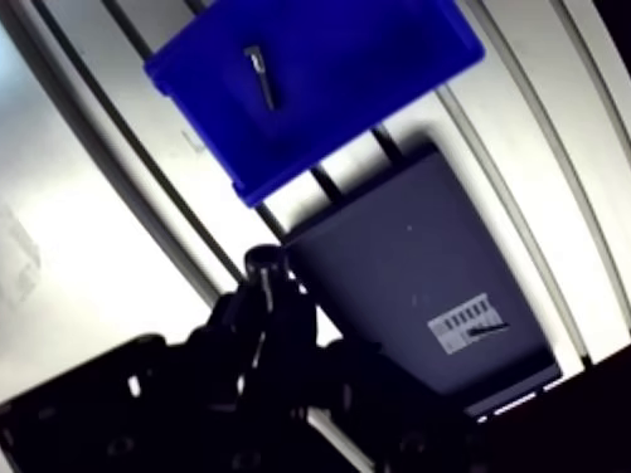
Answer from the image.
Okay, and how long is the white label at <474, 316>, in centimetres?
5.0 cm
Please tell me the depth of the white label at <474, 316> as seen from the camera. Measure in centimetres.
35.9 cm
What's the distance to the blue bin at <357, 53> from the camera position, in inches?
11.4 in
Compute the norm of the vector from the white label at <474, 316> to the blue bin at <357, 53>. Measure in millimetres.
209 mm
